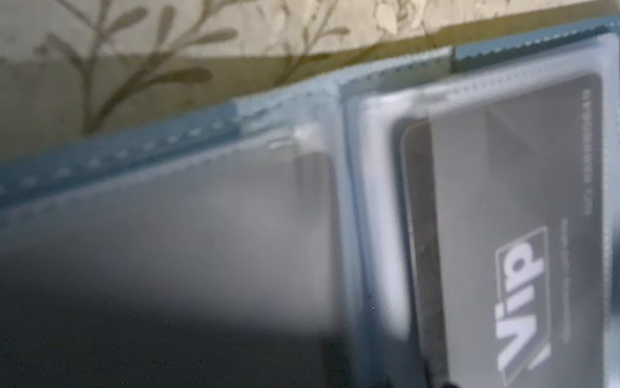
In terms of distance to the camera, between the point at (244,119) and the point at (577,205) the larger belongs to the point at (577,205).
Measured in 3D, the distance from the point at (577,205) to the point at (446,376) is 4 centimeters.
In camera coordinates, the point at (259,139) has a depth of 8 centimeters.
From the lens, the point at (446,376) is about 9 centimeters away.
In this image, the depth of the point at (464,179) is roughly 9 centimeters.
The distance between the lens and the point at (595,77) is 10 centimeters.
